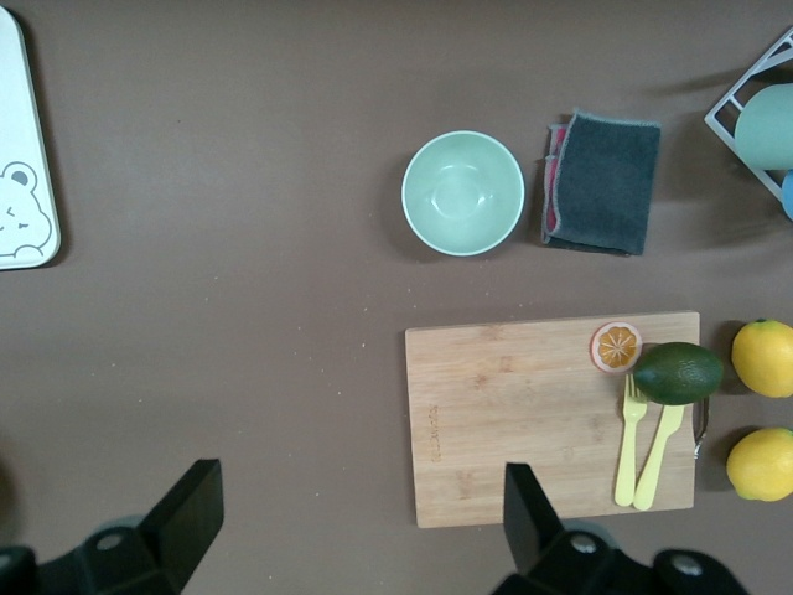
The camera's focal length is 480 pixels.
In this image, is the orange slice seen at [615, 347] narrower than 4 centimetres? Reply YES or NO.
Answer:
NO
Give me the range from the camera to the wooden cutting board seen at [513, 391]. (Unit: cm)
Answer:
I'd estimate 54.0 centimetres.
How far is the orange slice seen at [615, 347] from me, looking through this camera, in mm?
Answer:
About 531 millimetres.
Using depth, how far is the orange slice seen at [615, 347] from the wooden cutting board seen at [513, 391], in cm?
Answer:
Somewhere around 12.2 centimetres.
